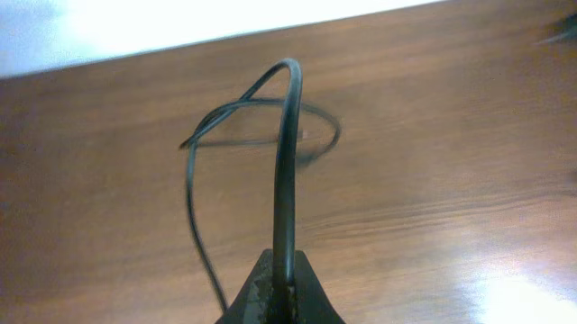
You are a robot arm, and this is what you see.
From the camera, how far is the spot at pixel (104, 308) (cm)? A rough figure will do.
46 centimeters
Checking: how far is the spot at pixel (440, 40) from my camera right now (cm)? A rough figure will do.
56 centimeters
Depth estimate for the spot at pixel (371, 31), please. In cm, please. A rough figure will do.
57 centimeters
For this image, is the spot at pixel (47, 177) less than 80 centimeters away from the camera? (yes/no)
Yes
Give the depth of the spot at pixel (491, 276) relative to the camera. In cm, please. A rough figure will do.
45 centimeters
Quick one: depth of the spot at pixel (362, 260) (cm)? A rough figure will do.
47 centimeters
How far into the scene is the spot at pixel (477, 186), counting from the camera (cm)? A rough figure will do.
49 centimeters
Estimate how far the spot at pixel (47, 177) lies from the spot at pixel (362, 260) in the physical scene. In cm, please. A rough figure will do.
56 centimeters
